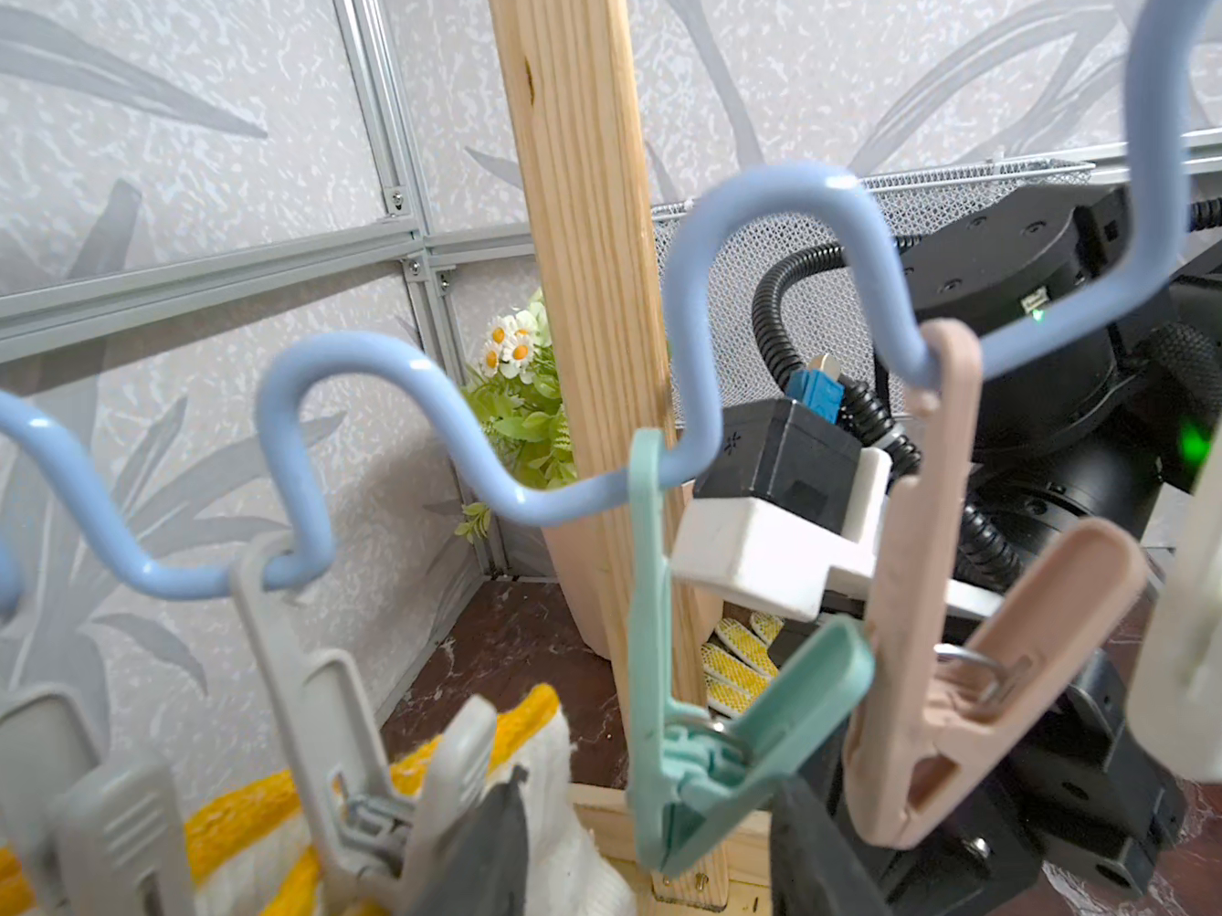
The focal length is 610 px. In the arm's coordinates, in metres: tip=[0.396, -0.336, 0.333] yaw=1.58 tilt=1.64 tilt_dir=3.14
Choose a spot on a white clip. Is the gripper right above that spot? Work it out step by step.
White clip: pixel (105, 869)
Where the gripper would land: (662, 876)
Error right in the picture ~ -0.081 m
Error up in the picture ~ -0.006 m
Picture right, in the arm's axes = (cos(yaw), sin(yaw)) = (cos(1.58), sin(1.58)) = (-0.009, 1.000)
Picture up, in the arm's axes = (-sin(yaw), cos(yaw)) = (-1.000, -0.009)
Move = error right * picture right + error up * picture up = -0.081 * (-0.009, 1.000) + (-0.006) * (-1.000, -0.009) = (0.007, -0.081) m
Goal = tip + move = (0.396, -0.336) + (0.007, -0.081) = (0.403, -0.417) m
Length of the move = sqrt(0.007**2 + (-0.081)**2) = 0.081 m
Lined up (within 0.02 m)? 0.081 >= 0.02, so no
